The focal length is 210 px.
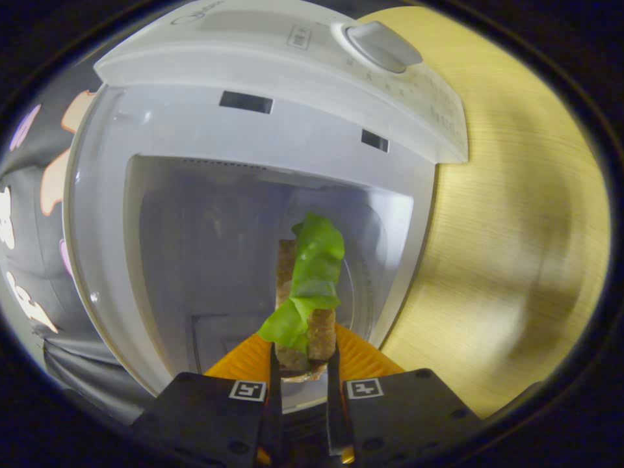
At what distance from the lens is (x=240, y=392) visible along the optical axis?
5.2 centimetres

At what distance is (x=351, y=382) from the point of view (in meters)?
0.061

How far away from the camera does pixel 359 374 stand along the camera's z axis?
0.235 ft

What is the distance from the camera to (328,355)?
0.087m

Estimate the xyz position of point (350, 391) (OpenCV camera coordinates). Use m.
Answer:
(0.016, 0.066, 0.055)

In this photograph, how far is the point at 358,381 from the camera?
61 millimetres

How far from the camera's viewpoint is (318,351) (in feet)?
0.290

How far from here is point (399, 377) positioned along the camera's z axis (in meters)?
0.059

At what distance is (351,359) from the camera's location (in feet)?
0.273
